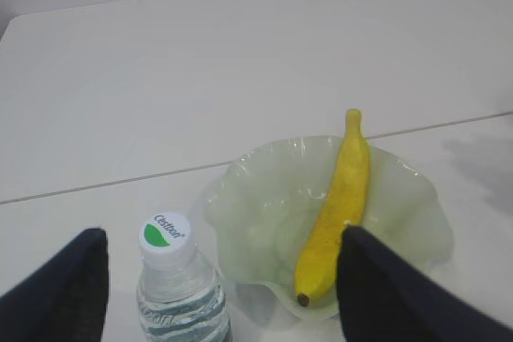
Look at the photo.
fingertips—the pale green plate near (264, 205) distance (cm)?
~37.6 cm.
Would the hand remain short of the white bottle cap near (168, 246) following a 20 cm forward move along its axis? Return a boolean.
False
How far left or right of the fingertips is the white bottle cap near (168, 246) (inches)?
Left 1.1 in.
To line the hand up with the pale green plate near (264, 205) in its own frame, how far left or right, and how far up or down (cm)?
Right 4.9 cm, down 17.0 cm.
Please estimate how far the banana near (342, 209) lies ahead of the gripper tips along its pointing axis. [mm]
~293 mm.
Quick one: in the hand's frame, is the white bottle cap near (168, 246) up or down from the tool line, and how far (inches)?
Down 2.9 in.
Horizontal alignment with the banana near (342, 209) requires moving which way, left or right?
Right.
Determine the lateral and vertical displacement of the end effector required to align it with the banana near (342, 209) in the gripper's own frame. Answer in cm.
Right 12.0 cm, down 15.2 cm.
